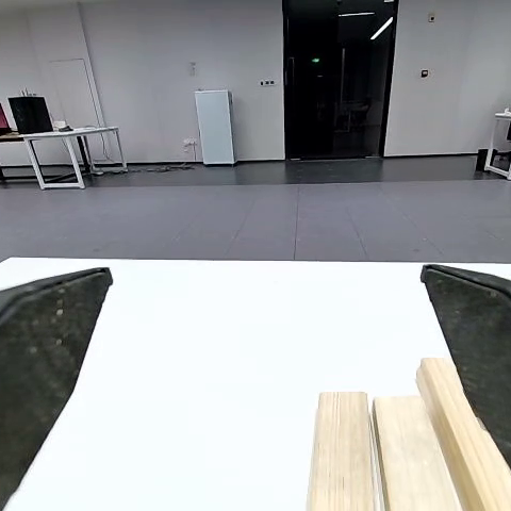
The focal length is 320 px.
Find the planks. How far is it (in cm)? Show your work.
Position in the image: (409, 451)
Opposite edges: (379, 459), (440, 451)
Span in pixels = √((440 − 379)² + (459 − 451)²) = 62 px
True span ≈ 4.4 cm
Depth = focal length × true span / span in pixels = 320 × 4.4 / 62 = 22.7 cm
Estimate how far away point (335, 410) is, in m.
0.263
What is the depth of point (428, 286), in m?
0.093
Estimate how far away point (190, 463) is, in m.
0.237
